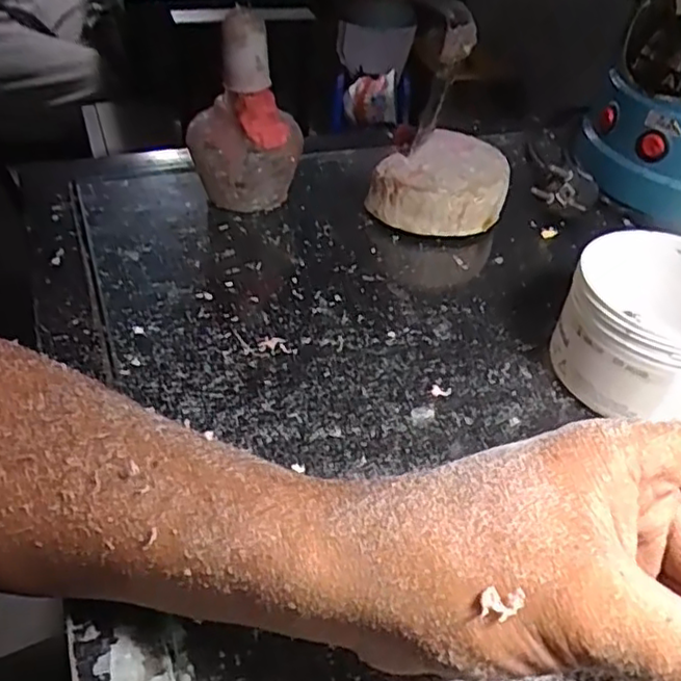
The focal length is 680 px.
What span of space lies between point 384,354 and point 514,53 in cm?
72.2

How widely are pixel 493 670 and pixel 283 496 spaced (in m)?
0.07

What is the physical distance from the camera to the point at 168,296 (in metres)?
0.39

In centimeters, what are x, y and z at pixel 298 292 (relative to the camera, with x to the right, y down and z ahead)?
(-2.4, -2.8, 39.6)

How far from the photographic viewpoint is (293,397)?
0.33 metres

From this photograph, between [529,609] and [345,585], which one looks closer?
[529,609]

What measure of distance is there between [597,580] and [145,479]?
0.13 meters

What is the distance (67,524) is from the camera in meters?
0.21

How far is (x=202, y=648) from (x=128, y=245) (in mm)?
258

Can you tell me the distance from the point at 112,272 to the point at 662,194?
37.3 cm

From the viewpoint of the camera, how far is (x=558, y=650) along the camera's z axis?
0.526 ft

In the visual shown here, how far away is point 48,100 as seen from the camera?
121.7 centimetres

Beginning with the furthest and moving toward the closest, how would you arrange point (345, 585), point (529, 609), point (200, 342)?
1. point (200, 342)
2. point (345, 585)
3. point (529, 609)

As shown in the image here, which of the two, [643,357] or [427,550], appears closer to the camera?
[427,550]

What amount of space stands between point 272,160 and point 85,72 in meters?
0.95

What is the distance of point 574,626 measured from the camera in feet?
0.52

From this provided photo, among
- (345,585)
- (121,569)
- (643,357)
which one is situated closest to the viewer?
(345,585)

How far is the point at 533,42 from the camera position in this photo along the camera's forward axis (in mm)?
921

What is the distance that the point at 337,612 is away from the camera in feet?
0.60

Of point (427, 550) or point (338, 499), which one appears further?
point (338, 499)

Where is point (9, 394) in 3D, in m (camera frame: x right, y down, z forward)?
(-0.118, 0.019, 0.239)

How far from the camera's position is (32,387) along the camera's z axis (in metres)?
0.24

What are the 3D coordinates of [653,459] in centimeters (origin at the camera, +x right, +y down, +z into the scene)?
(8.6, 3.3, 18.7)
